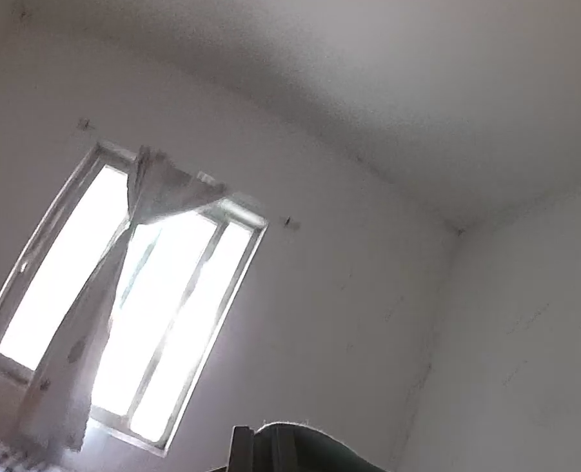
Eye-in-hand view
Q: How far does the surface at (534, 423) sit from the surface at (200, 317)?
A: 1.54 metres.
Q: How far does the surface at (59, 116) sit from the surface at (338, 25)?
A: 1.40 metres.
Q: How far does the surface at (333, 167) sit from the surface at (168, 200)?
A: 0.95 metres.
